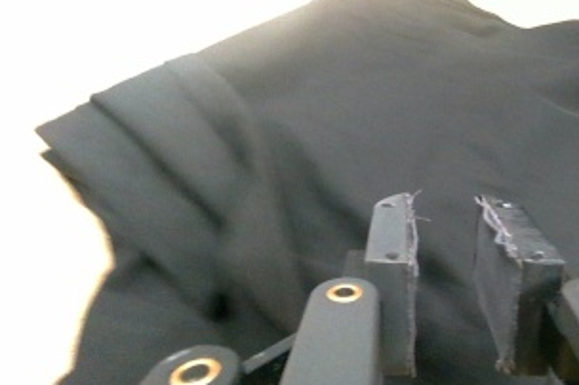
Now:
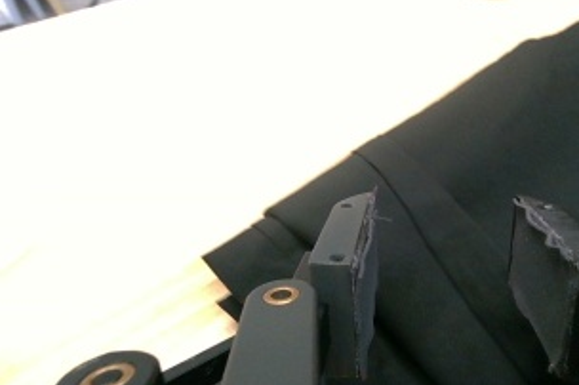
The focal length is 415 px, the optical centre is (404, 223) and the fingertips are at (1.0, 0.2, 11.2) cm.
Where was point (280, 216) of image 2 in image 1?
[110, 108]
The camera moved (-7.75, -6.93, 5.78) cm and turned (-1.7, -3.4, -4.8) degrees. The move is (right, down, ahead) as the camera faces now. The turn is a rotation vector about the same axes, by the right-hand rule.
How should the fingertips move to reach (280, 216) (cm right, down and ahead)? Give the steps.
Same point in image 1: (110, 108)
Lens distortion: small
Corrected for the turn = (110, 108) rotated by (1.7, 3.4, 4.8) degrees = (154, 77)
Shift in y = 77 − 216 = -139 px
Pixels from centre = 77 − 223 = -146 px
Depth = (focal length × move down − pixels from centre × move ahead) ÷ shift = (415 × (-6.93) − (-146) × 5.78) ÷ (-139) = (-2875.95 − (-843.88)) ÷ (-139) = -2032.07 ÷ (-139) = 14.6 cm
Right of the camera = (x − centre x) × depth ÷ focal length = (280 − 404) × 14.6 ÷ 415 = -4.4 cm
Down from the camera = (y − centre y) × depth ÷ focal length = (216 − 223) × 14.6 ÷ 415 = -0.2 cm
From the fingertips = (right, down, depth) − fingertips = (-4.4, -0.2, 14.6) − (1.0, 0.2, 11.2) = (-5.4, -0.4, 3.4) cm
If I closed now, would that point be between the fingertips? no
